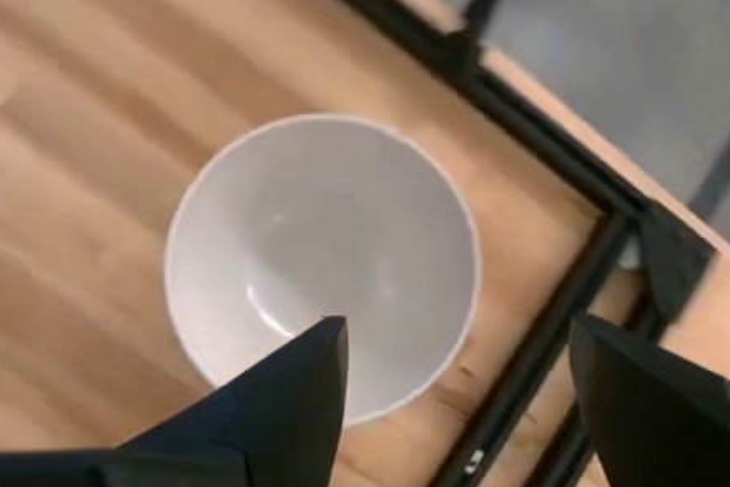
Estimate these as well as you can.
From the wrist camera view, how far is the white bowl @ 325,221 from the fingertips, in cm?
=> 24.0cm
